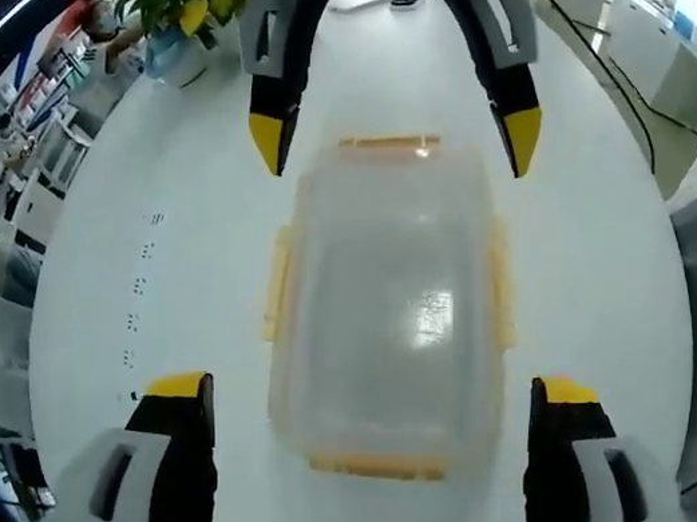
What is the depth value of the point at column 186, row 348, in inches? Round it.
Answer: around 9 in
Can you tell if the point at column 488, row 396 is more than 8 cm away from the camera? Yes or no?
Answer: yes
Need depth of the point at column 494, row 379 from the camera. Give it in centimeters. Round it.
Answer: around 16 cm
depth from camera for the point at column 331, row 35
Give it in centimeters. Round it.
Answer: around 37 cm
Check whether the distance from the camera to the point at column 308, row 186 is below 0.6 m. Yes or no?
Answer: yes
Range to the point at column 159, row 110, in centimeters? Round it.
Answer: around 43 cm
